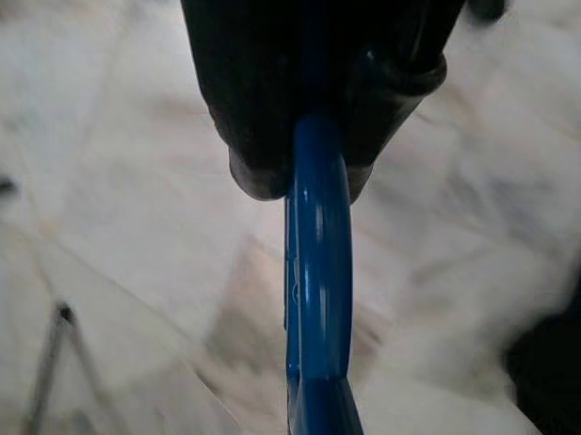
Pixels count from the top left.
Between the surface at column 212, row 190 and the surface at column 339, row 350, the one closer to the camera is the surface at column 339, row 350.
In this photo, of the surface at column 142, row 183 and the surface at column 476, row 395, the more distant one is the surface at column 476, row 395.
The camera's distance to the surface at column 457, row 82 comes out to 61.2cm.
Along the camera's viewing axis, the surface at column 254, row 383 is 66.1cm out.
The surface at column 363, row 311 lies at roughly 65.8cm from the camera.
